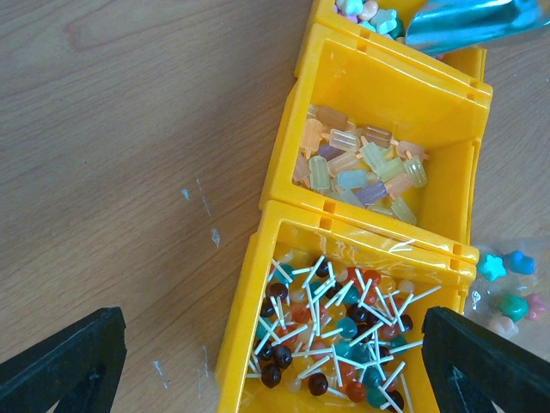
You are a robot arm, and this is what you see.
Across and up/down, how far is the glossy yellow plastic bin located at (388, 92) from where the TCP is pointing, in cm? -> Right 8.5 centimeters / up 4.5 centimeters
Compute the distance along the gripper's forward axis from the finger tips to the glossy yellow plastic bin located at (388, 92). Report lengths in cm. -> Roughly 18.9 centimeters
